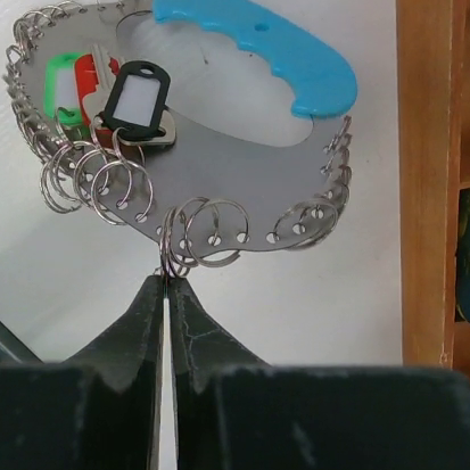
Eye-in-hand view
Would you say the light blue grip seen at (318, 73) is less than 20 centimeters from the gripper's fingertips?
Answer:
yes
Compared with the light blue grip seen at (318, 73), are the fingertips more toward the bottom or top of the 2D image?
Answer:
bottom
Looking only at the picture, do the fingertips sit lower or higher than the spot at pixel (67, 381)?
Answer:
higher
